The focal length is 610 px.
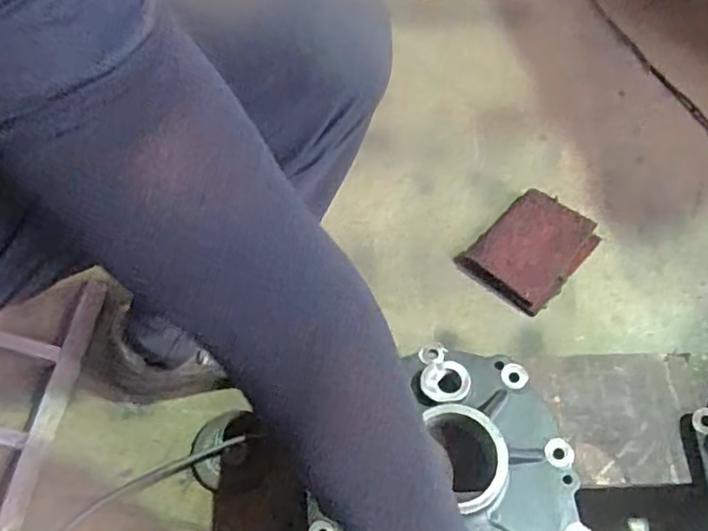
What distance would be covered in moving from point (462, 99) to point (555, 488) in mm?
626

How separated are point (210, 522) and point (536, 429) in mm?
356

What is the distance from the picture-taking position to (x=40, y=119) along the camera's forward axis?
20.9 centimetres

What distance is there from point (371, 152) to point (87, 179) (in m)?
0.687

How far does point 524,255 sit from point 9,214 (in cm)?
59.2

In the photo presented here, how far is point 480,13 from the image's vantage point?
3.343 ft

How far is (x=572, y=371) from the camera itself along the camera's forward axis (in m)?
0.577

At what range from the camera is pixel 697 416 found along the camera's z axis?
0.537 m

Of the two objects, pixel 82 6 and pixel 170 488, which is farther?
pixel 170 488

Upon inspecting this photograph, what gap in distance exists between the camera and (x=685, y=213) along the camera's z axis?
0.823 metres

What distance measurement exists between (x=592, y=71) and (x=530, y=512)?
0.728 metres

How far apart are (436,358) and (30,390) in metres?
0.481

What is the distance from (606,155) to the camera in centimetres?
88.1

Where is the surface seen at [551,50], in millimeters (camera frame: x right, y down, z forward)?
(314, -341, 960)

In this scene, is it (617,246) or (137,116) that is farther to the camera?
(617,246)

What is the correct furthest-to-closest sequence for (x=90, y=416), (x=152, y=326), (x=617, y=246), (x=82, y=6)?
(x=617, y=246)
(x=90, y=416)
(x=152, y=326)
(x=82, y=6)

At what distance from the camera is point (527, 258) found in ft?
2.550

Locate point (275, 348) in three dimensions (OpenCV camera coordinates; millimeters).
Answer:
(-39, 42, 312)

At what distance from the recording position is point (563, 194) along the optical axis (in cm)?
83.7

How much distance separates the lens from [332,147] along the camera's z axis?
16.35 inches

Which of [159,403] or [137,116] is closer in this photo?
[137,116]

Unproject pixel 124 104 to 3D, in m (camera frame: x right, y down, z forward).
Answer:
(-0.082, -0.057, 0.224)

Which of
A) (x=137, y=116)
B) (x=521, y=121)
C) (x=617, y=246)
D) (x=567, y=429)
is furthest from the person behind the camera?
(x=521, y=121)
